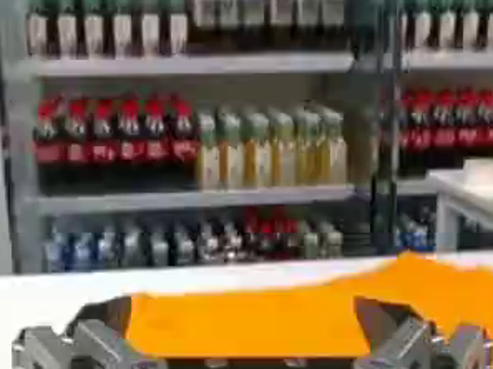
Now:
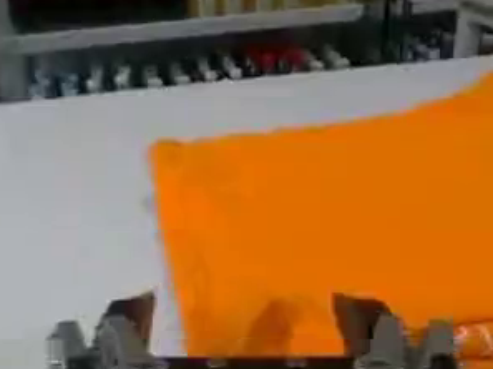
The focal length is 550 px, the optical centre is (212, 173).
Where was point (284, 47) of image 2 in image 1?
[282, 219]
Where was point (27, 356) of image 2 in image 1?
out of view
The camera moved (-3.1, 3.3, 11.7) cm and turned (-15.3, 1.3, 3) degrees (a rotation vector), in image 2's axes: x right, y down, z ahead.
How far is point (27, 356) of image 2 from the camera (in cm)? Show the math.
Match in image 1: out of view, so can't triangulate
Depth by eye ≈ 29.0 cm
